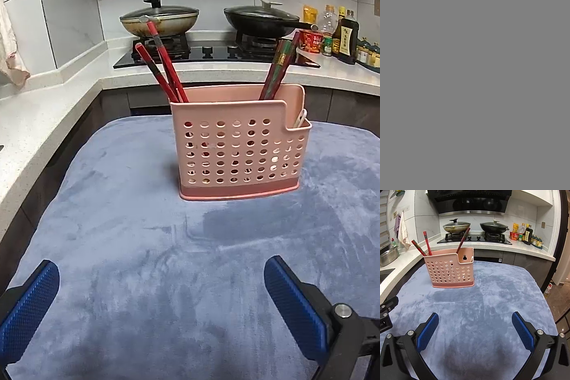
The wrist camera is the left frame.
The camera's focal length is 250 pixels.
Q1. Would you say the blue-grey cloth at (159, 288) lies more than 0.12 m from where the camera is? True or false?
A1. True

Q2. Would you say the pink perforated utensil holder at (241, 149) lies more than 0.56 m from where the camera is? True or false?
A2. False

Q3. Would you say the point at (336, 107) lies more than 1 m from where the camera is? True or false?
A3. False

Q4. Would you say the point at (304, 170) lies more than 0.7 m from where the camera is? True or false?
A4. False

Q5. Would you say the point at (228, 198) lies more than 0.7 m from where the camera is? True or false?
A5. False

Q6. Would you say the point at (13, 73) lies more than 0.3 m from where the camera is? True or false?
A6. True

